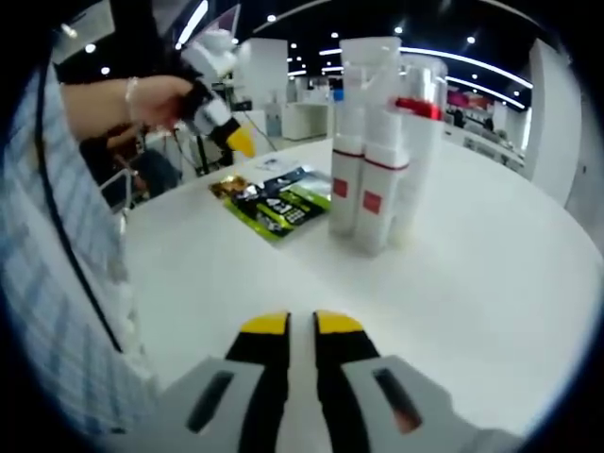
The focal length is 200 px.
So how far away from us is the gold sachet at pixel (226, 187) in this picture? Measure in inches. 11.2 in
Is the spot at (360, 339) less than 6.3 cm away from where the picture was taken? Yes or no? no
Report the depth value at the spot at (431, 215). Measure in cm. 21.6 cm
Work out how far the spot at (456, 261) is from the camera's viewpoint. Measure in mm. 152 mm
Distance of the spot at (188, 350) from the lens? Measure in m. 0.100 m
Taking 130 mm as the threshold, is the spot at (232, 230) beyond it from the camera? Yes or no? yes
